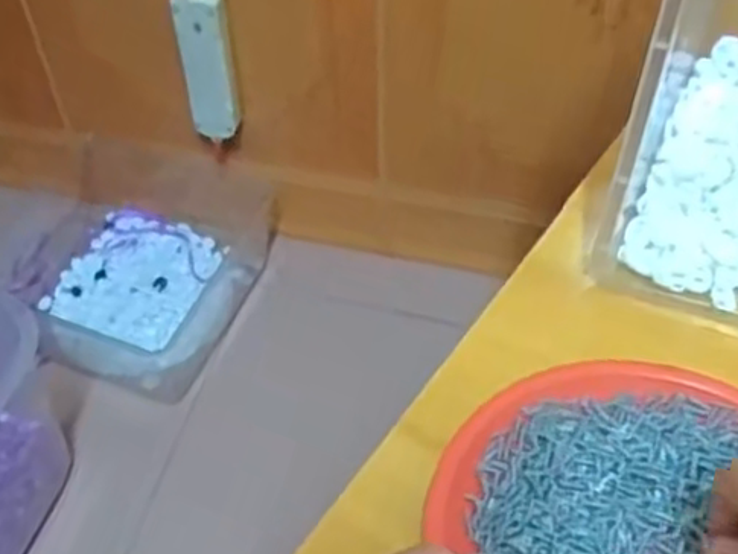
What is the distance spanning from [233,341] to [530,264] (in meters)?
0.698

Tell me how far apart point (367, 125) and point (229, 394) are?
0.403 metres

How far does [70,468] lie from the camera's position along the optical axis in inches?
41.12

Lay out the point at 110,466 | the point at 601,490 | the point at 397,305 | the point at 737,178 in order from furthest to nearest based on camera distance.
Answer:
the point at 397,305, the point at 110,466, the point at 737,178, the point at 601,490

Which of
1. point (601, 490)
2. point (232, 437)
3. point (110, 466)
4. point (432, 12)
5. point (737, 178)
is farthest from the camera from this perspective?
point (232, 437)

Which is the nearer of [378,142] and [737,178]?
[737,178]

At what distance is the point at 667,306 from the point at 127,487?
2.400 feet

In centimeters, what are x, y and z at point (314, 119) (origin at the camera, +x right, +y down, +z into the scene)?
(-6.8, -19.3, 108.5)

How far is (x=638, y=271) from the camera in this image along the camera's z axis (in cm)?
52.5

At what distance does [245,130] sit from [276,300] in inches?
10.72

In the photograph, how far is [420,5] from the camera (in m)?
0.923

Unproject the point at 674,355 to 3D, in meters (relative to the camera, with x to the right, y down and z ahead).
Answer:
(0.169, 0.044, 0.510)

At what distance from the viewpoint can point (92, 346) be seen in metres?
1.115

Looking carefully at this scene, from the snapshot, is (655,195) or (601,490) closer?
(601,490)

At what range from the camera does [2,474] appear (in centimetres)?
91.3

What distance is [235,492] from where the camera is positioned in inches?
46.44

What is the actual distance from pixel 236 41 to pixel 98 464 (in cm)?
53.1

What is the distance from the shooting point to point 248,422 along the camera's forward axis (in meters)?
1.218

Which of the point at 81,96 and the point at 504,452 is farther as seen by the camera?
the point at 81,96

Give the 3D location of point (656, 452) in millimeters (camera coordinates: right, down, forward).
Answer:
(140, 86, 447)

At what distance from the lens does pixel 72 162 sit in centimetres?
130.7

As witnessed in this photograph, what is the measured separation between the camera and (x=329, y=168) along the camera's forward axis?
1147 millimetres

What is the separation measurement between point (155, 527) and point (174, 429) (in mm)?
123
